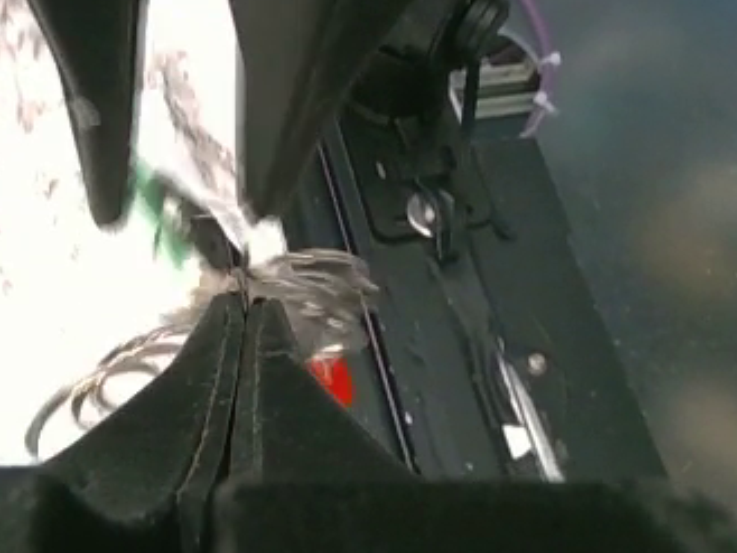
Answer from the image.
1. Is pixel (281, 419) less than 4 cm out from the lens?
No
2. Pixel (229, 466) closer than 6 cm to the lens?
No
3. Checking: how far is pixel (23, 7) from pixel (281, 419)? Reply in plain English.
About 49.4 cm, straight-line.
